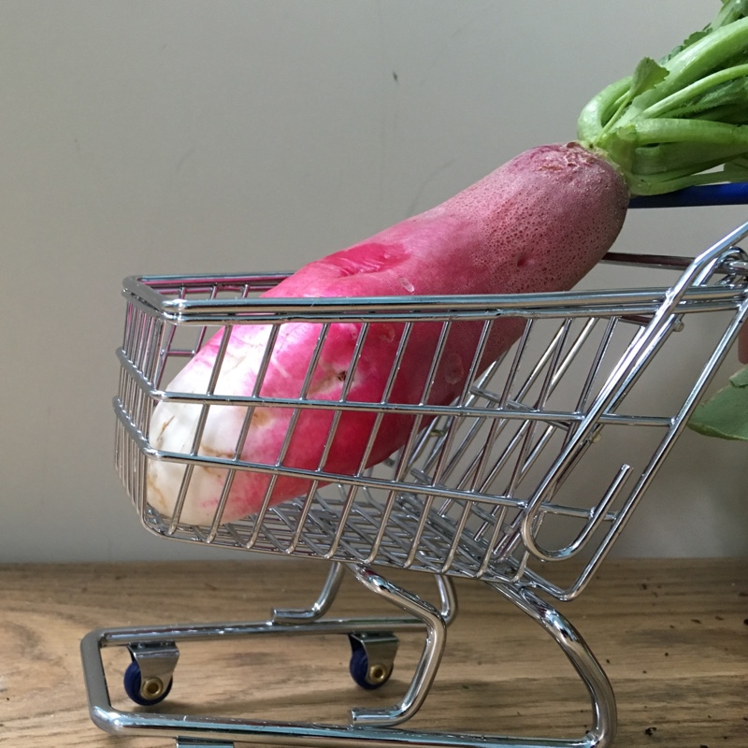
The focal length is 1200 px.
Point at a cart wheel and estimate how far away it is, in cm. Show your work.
Pixel: (371, 659)
Edges: (366, 688), (377, 635)
Size in pixels = √((377 - 366)² + (688 - 635)²) = 54 px
Real size ≈ 1.1 cm
Distance = focal length × real size / size in pixels = 1200 × 1.1 / 54 = 24.4 cm
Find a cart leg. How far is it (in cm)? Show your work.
Pixel: (425, 657)
Edges: (403, 721), (405, 590)
Size in pixels = √((405 - 403)² + (721 - 590)²) = 131 px
Real size ≈ 2.3 cm
Distance = focal length × real size / size in pixels = 1200 × 2.3 / 131 = 21.1 cm
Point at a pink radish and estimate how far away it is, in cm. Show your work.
Pixel: (402, 259)
Edges: (151, 498), (611, 165)
Size in pixels = √((611 - 151)² + (498 - 165)²) = 568 px
Real size ≈ 9.9 cm
Distance = focal length × real size / size in pixels = 1200 × 9.9 / 568 = 20.9 cm
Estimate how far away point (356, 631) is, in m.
0.243
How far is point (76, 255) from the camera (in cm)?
26.9
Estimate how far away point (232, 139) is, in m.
0.270
